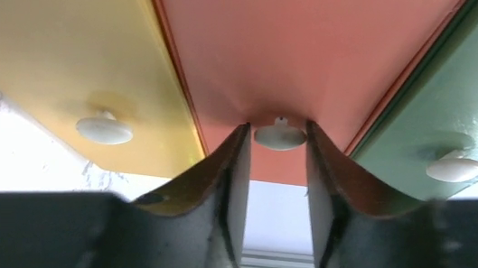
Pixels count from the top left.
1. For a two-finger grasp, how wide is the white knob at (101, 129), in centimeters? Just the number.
1.3
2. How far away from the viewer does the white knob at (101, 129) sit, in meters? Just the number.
0.132
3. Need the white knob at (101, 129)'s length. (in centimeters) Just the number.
1.8
